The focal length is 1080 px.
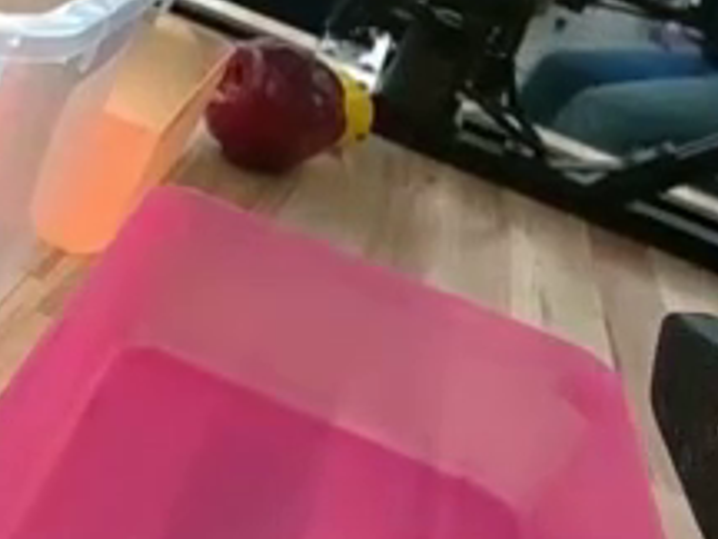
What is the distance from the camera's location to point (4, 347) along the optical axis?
15.29 inches

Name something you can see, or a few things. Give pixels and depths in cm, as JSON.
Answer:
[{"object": "table", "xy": [543, 281], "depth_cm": 65.3}]

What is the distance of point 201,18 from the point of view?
806mm

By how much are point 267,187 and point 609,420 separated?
0.877ft

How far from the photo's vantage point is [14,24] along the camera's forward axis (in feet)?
0.814

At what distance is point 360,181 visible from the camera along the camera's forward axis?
26.71 inches

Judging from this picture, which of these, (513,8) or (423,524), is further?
(513,8)

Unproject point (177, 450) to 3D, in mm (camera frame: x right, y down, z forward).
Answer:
(-65, 64, 383)

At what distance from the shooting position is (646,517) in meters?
0.352

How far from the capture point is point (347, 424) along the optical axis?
438 millimetres

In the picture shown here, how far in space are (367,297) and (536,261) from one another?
278mm

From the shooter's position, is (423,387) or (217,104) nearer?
(423,387)

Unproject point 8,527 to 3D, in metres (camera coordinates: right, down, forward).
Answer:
(-0.106, 0.078, 0.320)

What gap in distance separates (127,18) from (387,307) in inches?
6.54

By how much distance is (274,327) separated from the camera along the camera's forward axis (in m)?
0.424

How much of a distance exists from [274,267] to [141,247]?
5.1cm

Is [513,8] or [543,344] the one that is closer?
[543,344]

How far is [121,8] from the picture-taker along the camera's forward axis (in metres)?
0.287
